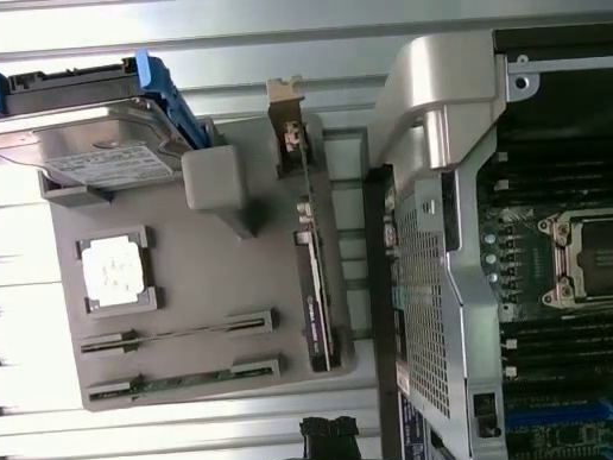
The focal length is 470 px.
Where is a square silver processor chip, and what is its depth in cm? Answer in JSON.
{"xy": [608, 249], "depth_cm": 35.4}
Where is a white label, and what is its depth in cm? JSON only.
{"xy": [127, 165], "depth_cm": 29.5}
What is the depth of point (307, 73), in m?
0.368
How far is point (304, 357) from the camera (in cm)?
35.5
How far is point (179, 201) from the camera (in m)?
0.359
